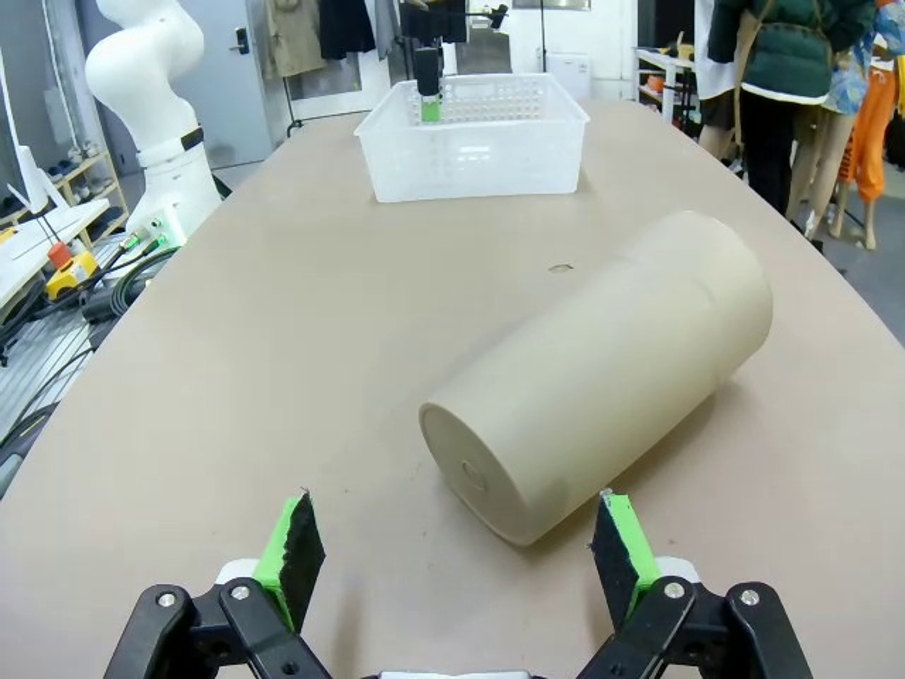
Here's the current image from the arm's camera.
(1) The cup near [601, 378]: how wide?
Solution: 6.6cm
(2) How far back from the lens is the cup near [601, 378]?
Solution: 17.1cm
